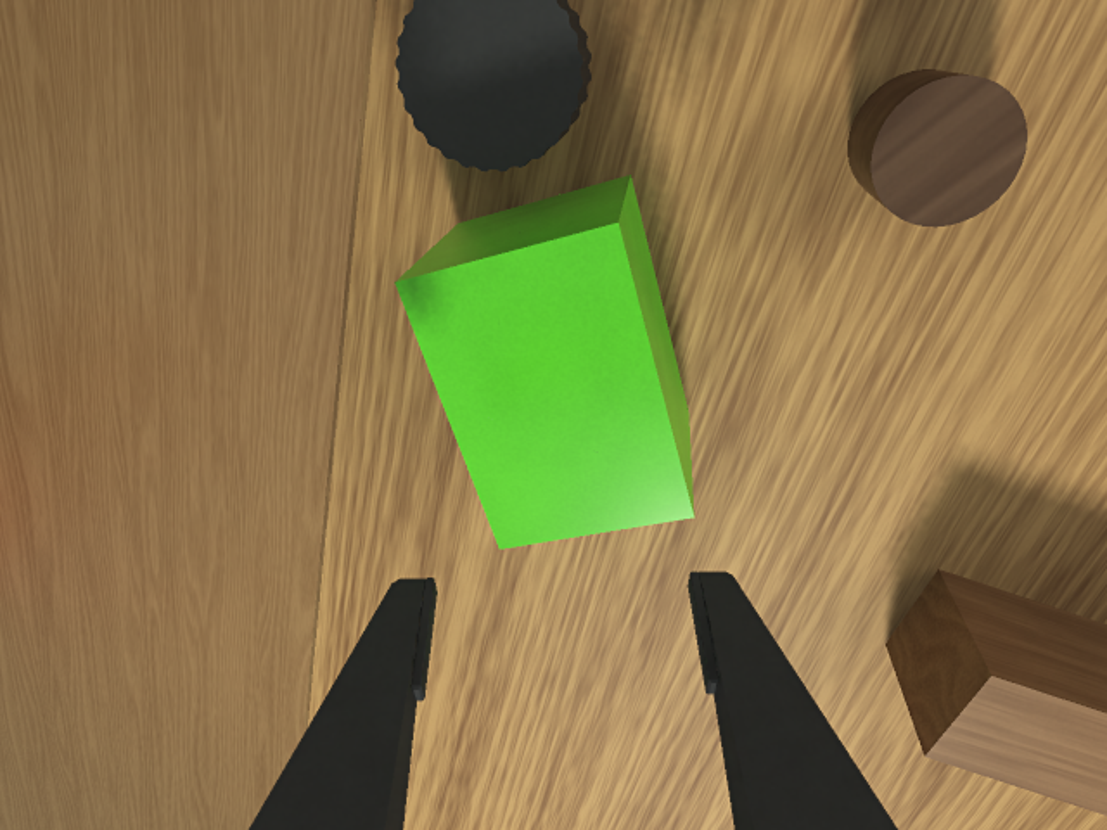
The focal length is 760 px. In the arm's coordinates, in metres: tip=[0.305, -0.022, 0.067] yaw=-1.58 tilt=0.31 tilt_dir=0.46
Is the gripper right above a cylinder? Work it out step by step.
Cylinder: at (938, 146)
Where the gripper would land: (582, 478)
Offset right in the picture ≈ 0.068 m
Offset up in the picture ≈ 0.065 m
Picture right, in the arm's axes = (cos(yaw), sin(yaw)) = (cos(-1.58), sin(-1.58)) = (-0.009, -1.000)
Picture up, in the arm's axes = (-sin(yaw), cos(yaw)) = (1.000, -0.009)
Move = offset right × picture right + offset up × picture up = 0.068 × (-0.009, -1.000) + 0.065 × (1.000, -0.009) = (0.064, -0.069) m
Target = tip + move = (0.305, -0.022) + (0.064, -0.069) = (0.369, -0.091) m
Distance to move = √(0.064² + (-0.069)²) = 0.094 m
Lined up (within 0.02 m)? 0.094 ≥ 0.02, so no
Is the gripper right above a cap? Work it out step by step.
Cap: at (493, 76)
Where the gripper would land: (582, 478)
Offset right in the picture ≈ -0.022 m
Offset up in the picture ≈ 0.078 m
Picture right, in the arm's axes = (cos(yaw), sin(yaw)) = (cos(-1.58), sin(-1.58)) = (-0.009, -1.000)
Picture up, in the arm's axes = (-sin(yaw), cos(yaw)) = (1.000, -0.009)
Move = offset right × picture right + offset up × picture up = -0.022 × (-0.009, -1.000) + 0.078 × (1.000, -0.009) = (0.078, 0.021) m
Target = tip + move = (0.305, -0.022) + (0.078, 0.021) = (0.383, -0.001) m
Distance to move = √(0.078² + 0.021²) = 0.081 m
Lined up (within 0.02 m)? 0.081 ≥ 0.02, so no
